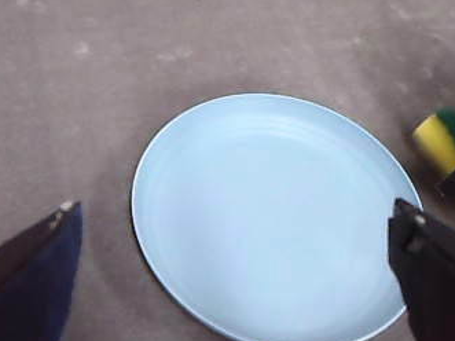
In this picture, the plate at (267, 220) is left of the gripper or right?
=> Right for the plate at (267, 220).
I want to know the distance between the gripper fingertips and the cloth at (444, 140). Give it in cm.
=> 37.1 cm in a straight line.
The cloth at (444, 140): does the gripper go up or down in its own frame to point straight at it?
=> In gripper coordinates, pointing straight at the cloth at (444, 140) requires the gripper to move down.
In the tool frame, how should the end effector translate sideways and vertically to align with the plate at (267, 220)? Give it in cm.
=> It's 2.2 cm to the right and 16.2 cm down.
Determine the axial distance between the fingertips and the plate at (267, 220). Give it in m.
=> The plate at (267, 220): 0.262 m.
